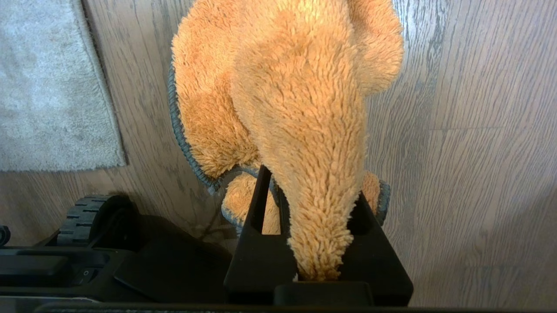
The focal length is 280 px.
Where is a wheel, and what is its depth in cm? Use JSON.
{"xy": [93, 210], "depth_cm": 44.4}
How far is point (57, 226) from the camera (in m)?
0.574
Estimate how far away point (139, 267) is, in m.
0.363
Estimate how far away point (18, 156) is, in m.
0.492
